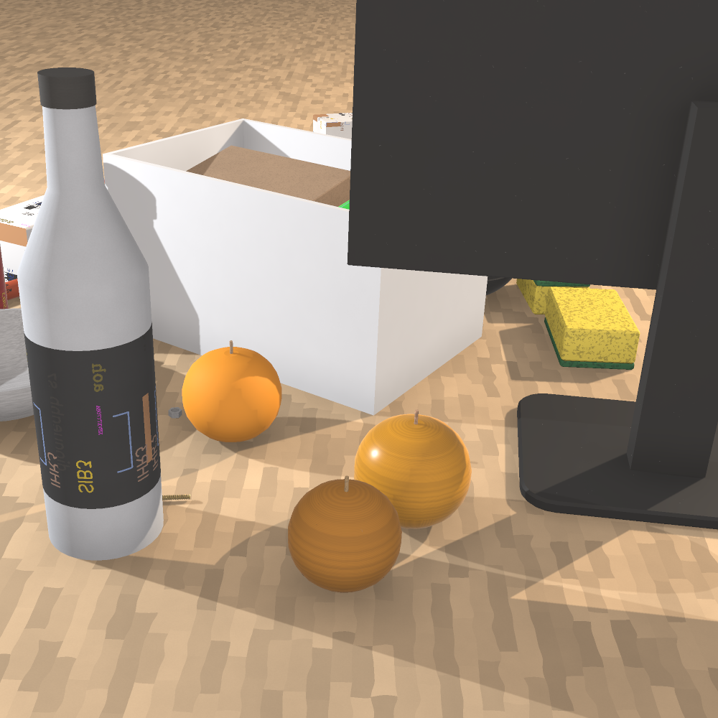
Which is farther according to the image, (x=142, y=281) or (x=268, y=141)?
(x=268, y=141)

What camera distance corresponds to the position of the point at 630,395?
0.872m

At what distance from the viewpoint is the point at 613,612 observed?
60.9 centimetres

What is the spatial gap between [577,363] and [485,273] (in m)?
0.238

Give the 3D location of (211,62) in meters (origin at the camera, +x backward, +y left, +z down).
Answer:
(-2.343, 0.351, -0.707)

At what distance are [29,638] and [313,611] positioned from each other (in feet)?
0.544

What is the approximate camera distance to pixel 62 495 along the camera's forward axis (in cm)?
61.9

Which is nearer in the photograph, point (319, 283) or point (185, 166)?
point (319, 283)

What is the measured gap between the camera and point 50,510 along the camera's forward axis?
63.3cm

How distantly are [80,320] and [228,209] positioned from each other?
0.292m

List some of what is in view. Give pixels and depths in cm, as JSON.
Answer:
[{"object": "nut", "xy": [175, 412], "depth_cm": 80.4}, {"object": "bottle", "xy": [89, 342], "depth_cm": 57.0}]

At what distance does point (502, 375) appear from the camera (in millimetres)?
900

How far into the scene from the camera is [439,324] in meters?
0.883

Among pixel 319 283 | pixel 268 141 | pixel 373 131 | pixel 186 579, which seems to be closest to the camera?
pixel 186 579

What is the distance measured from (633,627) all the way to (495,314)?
477 millimetres

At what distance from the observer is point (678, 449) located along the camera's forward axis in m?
0.729

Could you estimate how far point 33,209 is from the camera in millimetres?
1054

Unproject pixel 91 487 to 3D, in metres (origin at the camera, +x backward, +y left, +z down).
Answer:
(-0.611, 0.166, 0.080)
